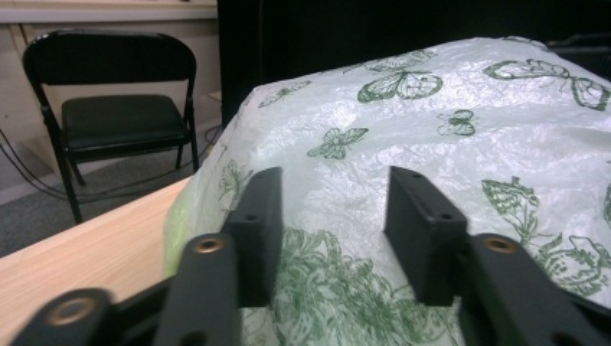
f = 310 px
[request] Estimate how far from the lens the spot at column 234, row 232 is. Measure in cm. Number only.
[reply] 7.3
[request] i need the depth for the spot at column 248, row 248
Measure in cm. Number only.
[reply] 7.3
[request] What distance separates the spot at column 254, row 218 from the camera? Measure in cm. Number only.
[reply] 7.5
[request] The spot at column 147, row 136 is how far from the spot at column 0, row 98? Measure in cm. Number only.
[reply] 53.4
[request] When you look at this photo, can you tell me which of the two, the spot at column 189, row 100 or the spot at column 67, row 287, is positioned farther away from the camera that took it?
[reply] spot at column 189, row 100
